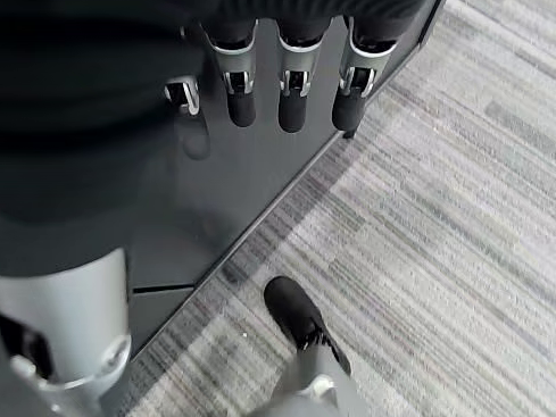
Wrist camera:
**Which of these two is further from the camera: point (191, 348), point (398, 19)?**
point (191, 348)

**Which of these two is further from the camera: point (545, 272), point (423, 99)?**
point (423, 99)

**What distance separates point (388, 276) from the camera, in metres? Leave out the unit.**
0.607

